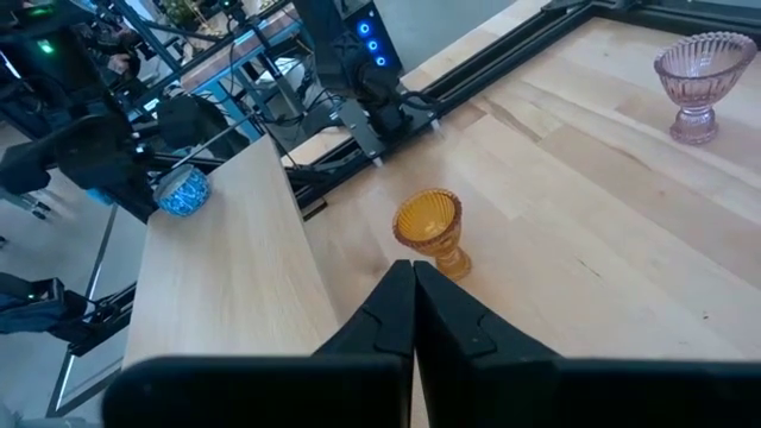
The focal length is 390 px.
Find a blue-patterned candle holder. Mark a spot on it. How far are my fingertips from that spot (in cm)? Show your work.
Where the fingertips would meet: pixel (415, 278), depth ≈ 10.9 cm
Blue-patterned candle holder: pixel (181, 194), depth ≈ 44.1 cm
Forward = object depth - fingertip depth = 44.1 - 10.9 = 33.2 cm
Right of the fingertips ≈ -23.6 cm
Down from the fingertips ≈ -4.0 cm
Straight-line distance = sqrt(forward^2 + right^2 + down^2) = sqrt(33.2^2 + (-23.6)^2 + (-4.0)^2) = 40.9 cm
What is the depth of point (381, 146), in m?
0.598
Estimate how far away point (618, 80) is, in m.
0.495
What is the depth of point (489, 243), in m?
0.424
